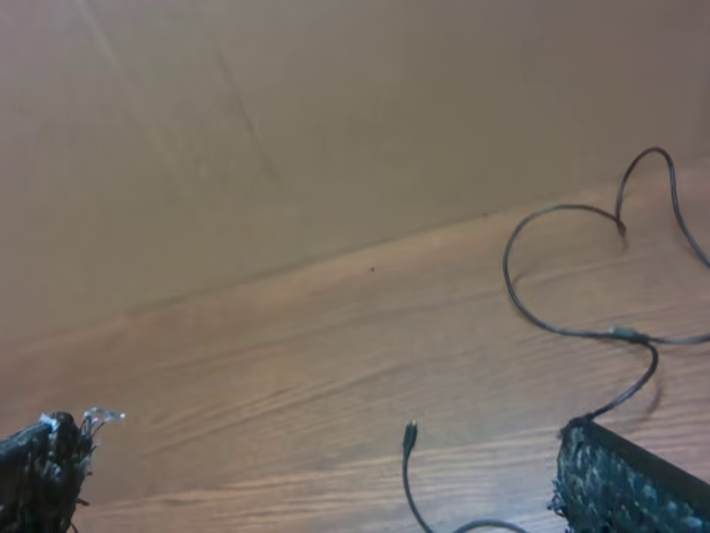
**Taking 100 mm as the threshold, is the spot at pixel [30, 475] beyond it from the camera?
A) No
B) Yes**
A

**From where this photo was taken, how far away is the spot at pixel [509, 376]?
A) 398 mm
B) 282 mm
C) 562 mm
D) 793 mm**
C

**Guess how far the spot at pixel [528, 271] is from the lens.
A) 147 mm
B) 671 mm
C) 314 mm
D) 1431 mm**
B

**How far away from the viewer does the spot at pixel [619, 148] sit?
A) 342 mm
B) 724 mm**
B

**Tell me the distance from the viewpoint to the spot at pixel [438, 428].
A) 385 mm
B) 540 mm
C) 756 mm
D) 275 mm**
B

